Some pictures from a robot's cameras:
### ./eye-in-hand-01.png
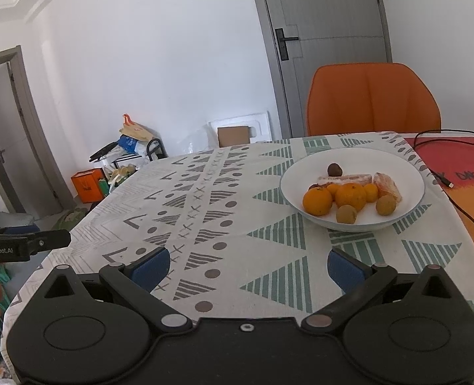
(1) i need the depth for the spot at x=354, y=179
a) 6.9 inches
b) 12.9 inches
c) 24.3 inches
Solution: b) 12.9 inches
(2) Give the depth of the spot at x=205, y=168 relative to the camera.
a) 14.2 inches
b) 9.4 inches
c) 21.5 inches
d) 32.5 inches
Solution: c) 21.5 inches
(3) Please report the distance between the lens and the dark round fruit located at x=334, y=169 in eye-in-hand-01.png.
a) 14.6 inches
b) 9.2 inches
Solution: a) 14.6 inches
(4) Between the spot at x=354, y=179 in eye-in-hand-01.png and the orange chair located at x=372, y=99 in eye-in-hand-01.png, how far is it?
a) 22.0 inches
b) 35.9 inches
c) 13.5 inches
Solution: a) 22.0 inches
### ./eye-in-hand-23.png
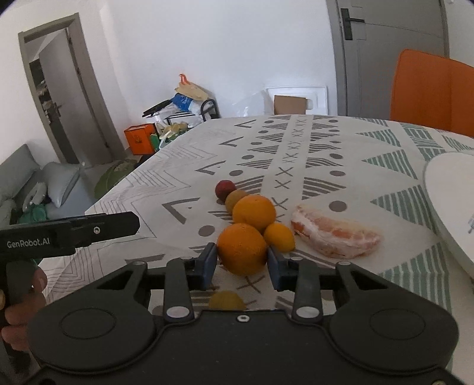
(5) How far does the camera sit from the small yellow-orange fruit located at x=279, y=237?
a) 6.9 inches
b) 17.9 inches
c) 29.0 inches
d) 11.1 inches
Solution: a) 6.9 inches
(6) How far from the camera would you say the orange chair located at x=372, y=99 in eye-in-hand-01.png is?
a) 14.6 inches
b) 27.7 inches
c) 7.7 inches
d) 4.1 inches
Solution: b) 27.7 inches
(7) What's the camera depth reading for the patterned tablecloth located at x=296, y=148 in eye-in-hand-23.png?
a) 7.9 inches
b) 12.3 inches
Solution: b) 12.3 inches
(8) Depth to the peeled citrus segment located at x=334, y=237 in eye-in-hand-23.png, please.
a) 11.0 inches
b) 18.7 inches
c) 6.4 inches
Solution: c) 6.4 inches
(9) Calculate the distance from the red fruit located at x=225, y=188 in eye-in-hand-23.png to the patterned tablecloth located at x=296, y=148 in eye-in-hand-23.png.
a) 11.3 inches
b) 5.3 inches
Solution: b) 5.3 inches
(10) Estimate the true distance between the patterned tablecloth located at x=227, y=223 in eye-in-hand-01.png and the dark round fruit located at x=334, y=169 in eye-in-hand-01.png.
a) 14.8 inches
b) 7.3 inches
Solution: b) 7.3 inches
